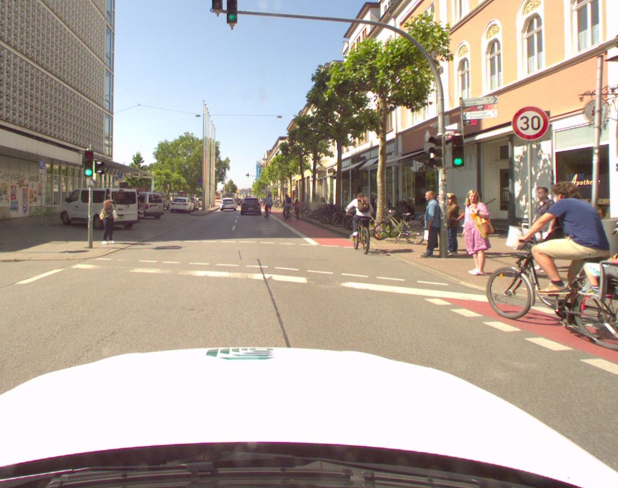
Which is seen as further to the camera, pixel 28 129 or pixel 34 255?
pixel 28 129

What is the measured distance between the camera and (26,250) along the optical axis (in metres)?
11.2

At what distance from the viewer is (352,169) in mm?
38692

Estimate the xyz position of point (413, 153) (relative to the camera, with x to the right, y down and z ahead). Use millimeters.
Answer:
(5772, -5258, 24950)

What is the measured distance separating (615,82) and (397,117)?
52.4 feet

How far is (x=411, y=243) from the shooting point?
566 inches

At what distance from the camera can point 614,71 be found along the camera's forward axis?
1255 centimetres

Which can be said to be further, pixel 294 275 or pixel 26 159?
pixel 26 159

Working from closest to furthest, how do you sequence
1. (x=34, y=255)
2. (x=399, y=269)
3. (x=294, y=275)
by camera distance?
1. (x=294, y=275)
2. (x=399, y=269)
3. (x=34, y=255)

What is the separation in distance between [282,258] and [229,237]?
19.0 feet

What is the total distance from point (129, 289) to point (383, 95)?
12.7 m

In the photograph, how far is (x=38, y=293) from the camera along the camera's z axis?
6.26m

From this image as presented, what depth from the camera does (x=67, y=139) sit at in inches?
1049

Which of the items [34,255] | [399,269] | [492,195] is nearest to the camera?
[399,269]

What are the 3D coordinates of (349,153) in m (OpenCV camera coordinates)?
(3.54, -8.57, 40.06)

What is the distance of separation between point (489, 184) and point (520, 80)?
4.67 meters

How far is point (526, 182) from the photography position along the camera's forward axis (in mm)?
16876

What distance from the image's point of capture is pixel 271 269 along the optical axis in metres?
8.62

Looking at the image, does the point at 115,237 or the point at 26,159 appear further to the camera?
the point at 26,159

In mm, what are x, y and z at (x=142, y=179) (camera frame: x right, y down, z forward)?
(-22033, -8198, 50579)

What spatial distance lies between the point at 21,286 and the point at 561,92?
16297mm

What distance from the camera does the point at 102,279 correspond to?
24.0 feet

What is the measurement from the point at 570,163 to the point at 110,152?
34.9m
